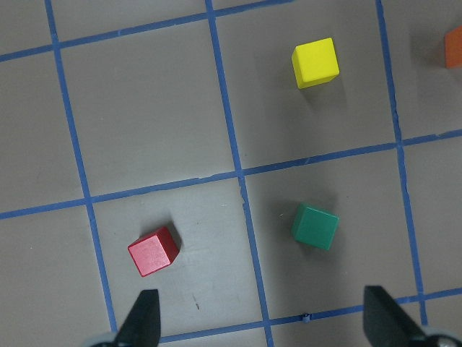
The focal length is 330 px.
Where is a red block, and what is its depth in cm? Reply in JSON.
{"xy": [154, 251], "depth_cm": 46.8}
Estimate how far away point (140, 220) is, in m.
0.522
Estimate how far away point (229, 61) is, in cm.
50.0
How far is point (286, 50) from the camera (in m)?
0.496
